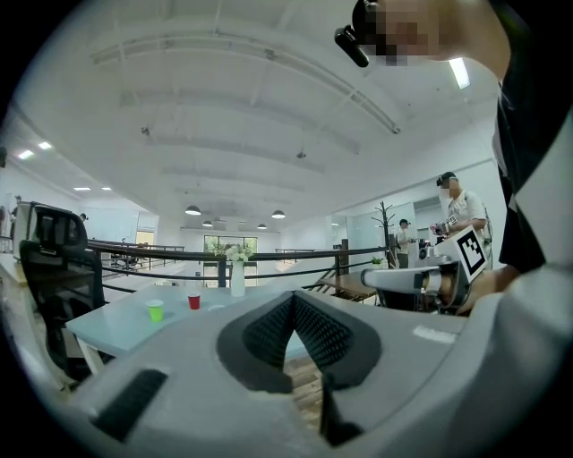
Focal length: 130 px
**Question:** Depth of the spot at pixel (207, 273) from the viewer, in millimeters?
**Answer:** About 7128mm from the camera.

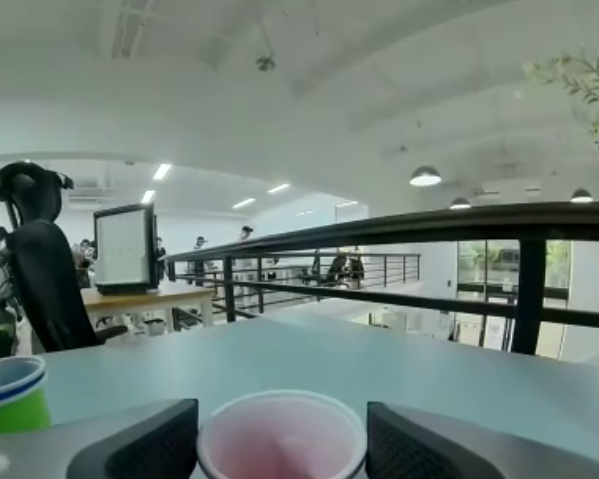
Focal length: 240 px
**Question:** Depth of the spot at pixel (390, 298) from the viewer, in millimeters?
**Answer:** About 694mm from the camera.

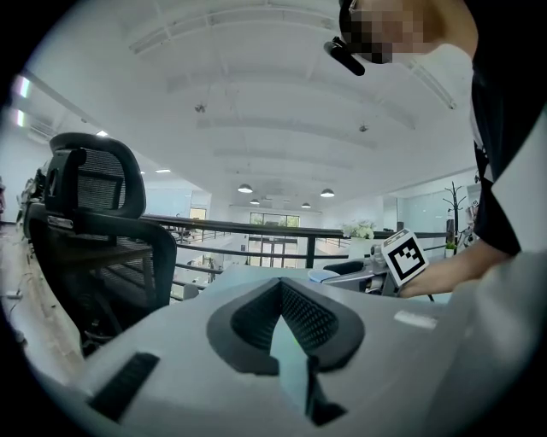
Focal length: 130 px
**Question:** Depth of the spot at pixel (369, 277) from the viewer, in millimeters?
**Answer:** About 181mm from the camera.

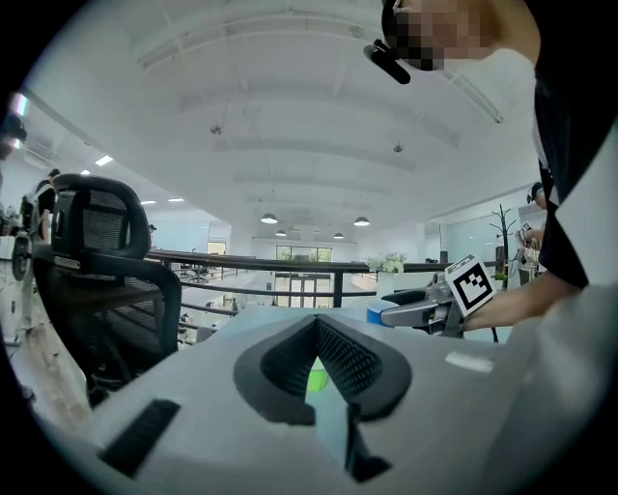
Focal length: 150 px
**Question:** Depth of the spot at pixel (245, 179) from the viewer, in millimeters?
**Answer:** About 4487mm from the camera.

